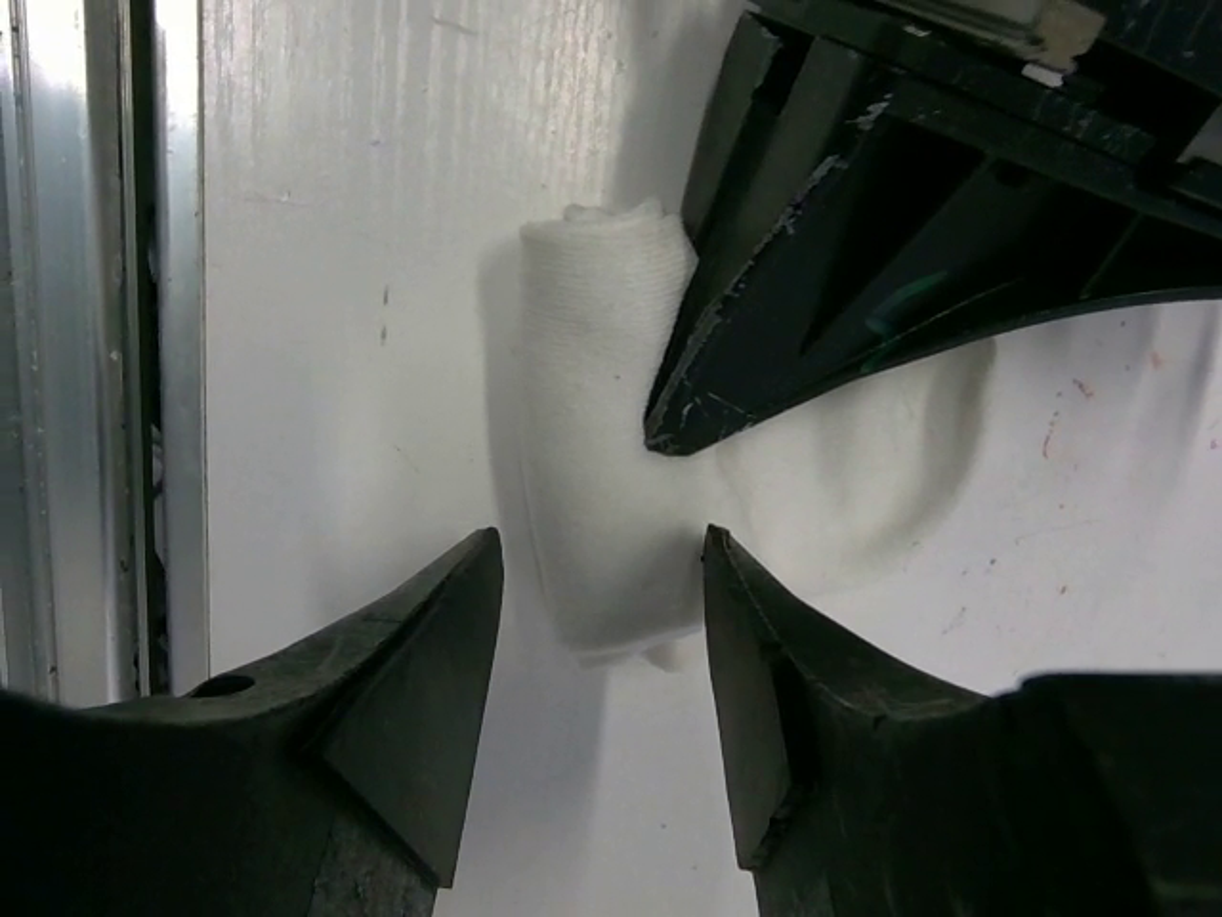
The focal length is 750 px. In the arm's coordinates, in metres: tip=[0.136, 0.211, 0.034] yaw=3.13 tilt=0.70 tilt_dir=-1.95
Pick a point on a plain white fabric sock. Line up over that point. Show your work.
Plain white fabric sock: pixel (842, 482)
Where the gripper would land: (589, 534)
Gap right in the picture ≈ 0.071 m
Gap up in the picture ≈ 0.001 m
Picture right, in the arm's axes = (cos(yaw), sin(yaw)) = (cos(3.13), sin(3.13)) = (-1.000, 0.012)
Picture up, in the arm's axes = (-sin(yaw), cos(yaw)) = (-0.012, -1.000)
Move = gap right × picture right + gap up × picture up = 0.071 × (-1.000, 0.012) + 0.001 × (-0.012, -1.000) = (-0.071, 0.000) m
New position = tip + move = (0.136, 0.211) + (-0.071, 0.000) = (0.065, 0.211) m
Distance to move = √((-0.071)² + 0.000²) = 0.071 m
Lined up before the move (within 0.02 m)? 0.071 ≥ 0.02, so no
